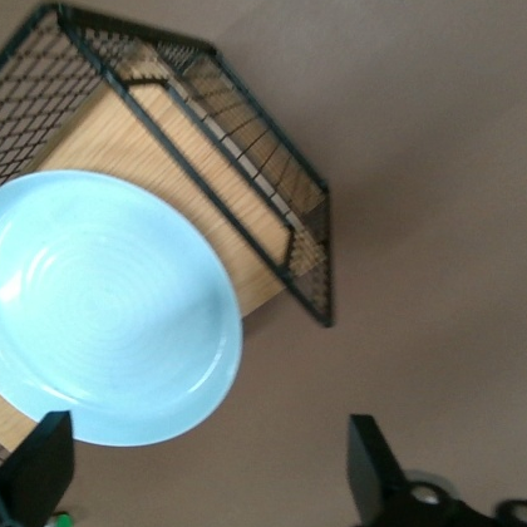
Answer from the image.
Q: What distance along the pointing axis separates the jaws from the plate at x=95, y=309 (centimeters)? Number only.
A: 12.7
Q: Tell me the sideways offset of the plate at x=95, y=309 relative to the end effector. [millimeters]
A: 78 left
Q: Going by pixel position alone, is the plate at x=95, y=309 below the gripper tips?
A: no
